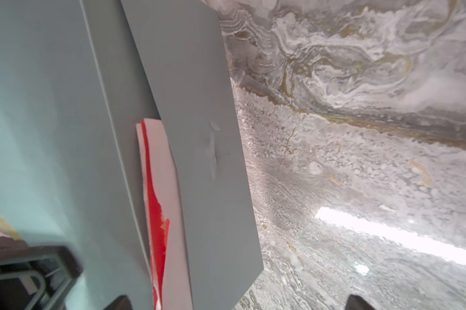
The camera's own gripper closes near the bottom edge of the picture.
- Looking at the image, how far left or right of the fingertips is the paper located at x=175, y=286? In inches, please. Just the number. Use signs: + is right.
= -1.3
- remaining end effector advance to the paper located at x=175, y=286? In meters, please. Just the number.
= 0.019
